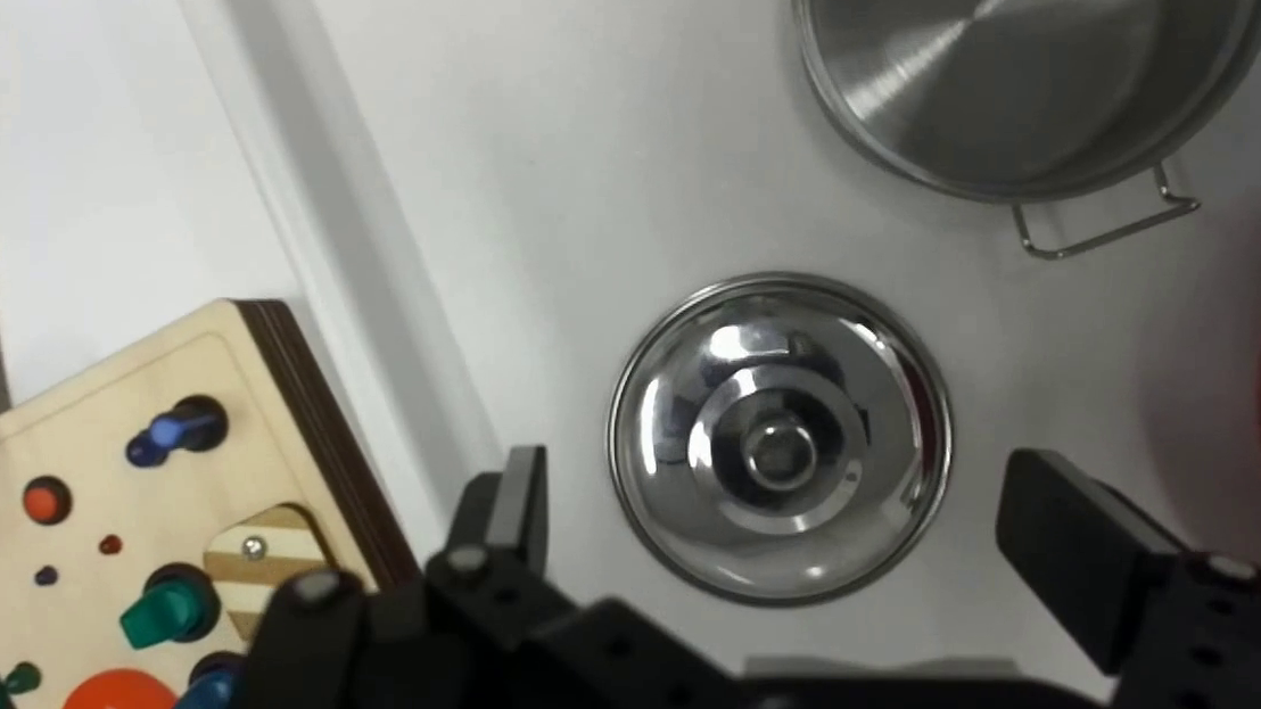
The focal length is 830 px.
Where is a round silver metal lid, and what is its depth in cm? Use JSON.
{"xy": [781, 409], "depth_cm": 22.8}
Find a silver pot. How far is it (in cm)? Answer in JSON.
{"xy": [1019, 84], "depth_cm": 21.3}
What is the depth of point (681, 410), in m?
0.233
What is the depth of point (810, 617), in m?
0.239
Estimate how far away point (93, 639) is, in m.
0.239
